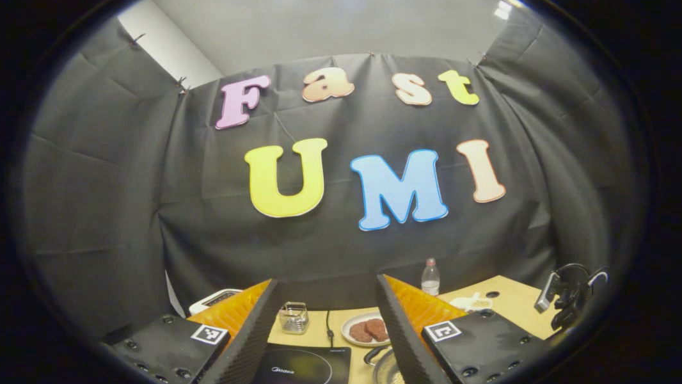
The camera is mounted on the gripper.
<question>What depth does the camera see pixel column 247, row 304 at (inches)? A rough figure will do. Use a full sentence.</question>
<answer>The z-distance from the camera to pixel column 247, row 304 is 4 inches.</answer>
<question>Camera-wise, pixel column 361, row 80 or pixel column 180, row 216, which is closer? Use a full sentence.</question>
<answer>When pixel column 361, row 80 and pixel column 180, row 216 are compared by distance to the camera, the closer is pixel column 180, row 216.</answer>
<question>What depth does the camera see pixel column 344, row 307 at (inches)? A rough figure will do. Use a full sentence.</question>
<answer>The range from the camera to pixel column 344, row 307 is 28 inches.</answer>
